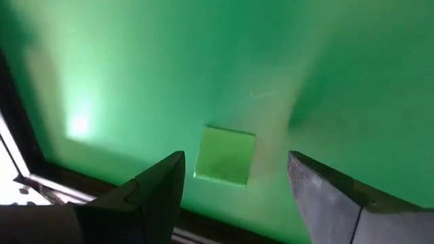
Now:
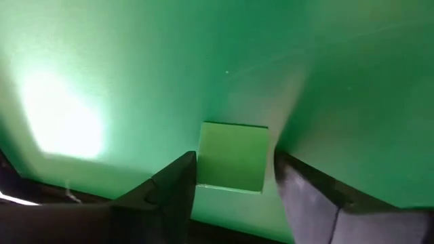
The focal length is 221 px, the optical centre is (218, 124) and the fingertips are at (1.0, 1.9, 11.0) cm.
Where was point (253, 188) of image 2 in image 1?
[239, 182]
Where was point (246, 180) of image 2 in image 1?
[234, 174]
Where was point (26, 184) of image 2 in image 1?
[49, 166]
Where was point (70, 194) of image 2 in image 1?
[82, 179]
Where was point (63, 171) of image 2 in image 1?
[82, 157]
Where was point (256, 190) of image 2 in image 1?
[242, 183]
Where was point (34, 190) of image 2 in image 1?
[55, 172]
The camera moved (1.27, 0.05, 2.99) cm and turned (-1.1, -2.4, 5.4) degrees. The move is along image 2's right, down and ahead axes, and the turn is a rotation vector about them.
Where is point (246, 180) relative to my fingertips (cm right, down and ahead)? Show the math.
Same point in image 1: (234, 174)
Lens distortion: small
With the camera's turn undone = (234, 174) rotated by (1.1, 2.4, -5.4) degrees = (248, 168)
Disparity in y = 168 − 180 = -12 px
Pixels from centre = 168 − 124 = 44 px
Depth = (focal length × move down − pixels from centre × move ahead) / disparity = (221 × 0.05 − 44 × 2.99) / (-12) = (11.05 − 131.56) / (-12) = -120.51 / (-12) = 10.0 cm
Right of the camera = (x − centre x) × depth / focal length = (246 − 218) × 10.0 / 221 = 1.3 cm
Down from the camera = (y − centre y) × depth / focal length = (180 − 124) × 10.0 / 221 = 2.5 cm
Offset = (right, down, depth) − fingertips = (1.3, 2.5, 10.0) − (1.0, 1.9, 11.0) = (0.3, 0.6, -1.0) cm
Would closing now pinch that exact spot? yes
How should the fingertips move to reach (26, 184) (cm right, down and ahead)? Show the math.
Same point in image 1: (49, 166)
Lens distortion: small
With the camera's turn undone = (49, 166) rotated by (1.1, 2.4, -5.4) degrees = (68, 175)
Disparity in x = 68 − 26 = 42 px
Pixels from centre = 68 − 218 = -150 px
Depth = (focal length × move right − pixels from centre × move ahead) / disparity = (221 × 1.27 − (-150) × 2.99) / 42 = (280.67 − (-448.5)) / 42 = 729.17 / 42 = 17.4 cm
Right of the camera ≈ -15.4 cm
Down from the camera ≈ 4.8 cm
Offset = (right, down, depth) − fingertips = (-15.4, 4.8, 17.4) − (1.0, 1.9, 11.0) = (-16.4, 2.9, 6.4) cm
Would closing now pinch that exact spot? no
